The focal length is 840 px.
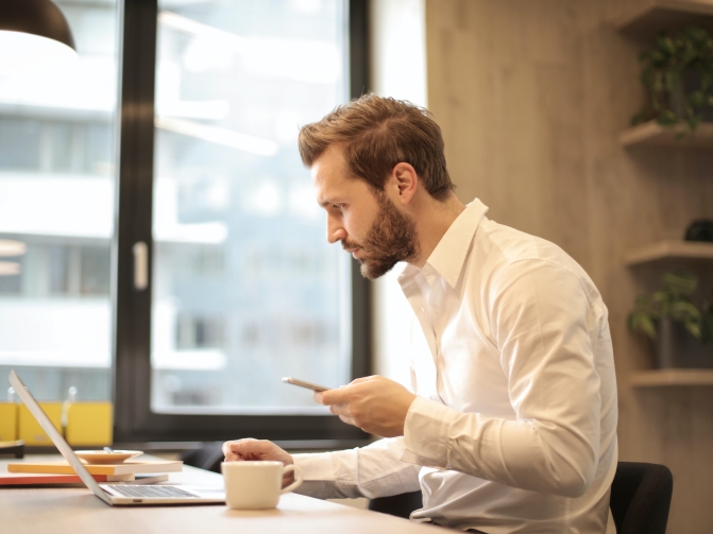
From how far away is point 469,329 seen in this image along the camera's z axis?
62.0 inches

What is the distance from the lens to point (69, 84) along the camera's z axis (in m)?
3.02

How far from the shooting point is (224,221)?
10.2ft

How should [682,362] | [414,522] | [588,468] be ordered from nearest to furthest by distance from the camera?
[414,522] → [588,468] → [682,362]

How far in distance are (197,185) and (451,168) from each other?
37.0 inches

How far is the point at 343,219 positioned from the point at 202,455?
915mm

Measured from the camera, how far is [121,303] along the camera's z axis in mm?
2941

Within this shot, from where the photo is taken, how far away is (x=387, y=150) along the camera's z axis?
1.73 m

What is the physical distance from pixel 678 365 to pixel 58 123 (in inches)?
91.6

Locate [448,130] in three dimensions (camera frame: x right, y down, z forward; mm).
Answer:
(319, -473, 2901)

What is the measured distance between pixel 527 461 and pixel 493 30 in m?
2.10

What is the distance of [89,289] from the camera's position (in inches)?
117

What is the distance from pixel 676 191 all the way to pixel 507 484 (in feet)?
7.15

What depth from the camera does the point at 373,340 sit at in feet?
10.5

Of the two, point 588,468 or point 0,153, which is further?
point 0,153

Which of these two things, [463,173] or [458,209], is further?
[463,173]

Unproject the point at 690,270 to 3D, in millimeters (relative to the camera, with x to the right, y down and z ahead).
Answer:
(1242, 12, 3135)

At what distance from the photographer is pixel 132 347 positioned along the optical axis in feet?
9.65

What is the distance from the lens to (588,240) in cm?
302

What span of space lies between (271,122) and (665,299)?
5.21 ft

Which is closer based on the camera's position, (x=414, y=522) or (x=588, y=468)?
(x=414, y=522)

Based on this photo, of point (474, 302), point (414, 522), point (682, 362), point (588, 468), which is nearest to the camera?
point (414, 522)

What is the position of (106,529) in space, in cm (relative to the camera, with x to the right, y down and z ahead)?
(-28, 30, 94)
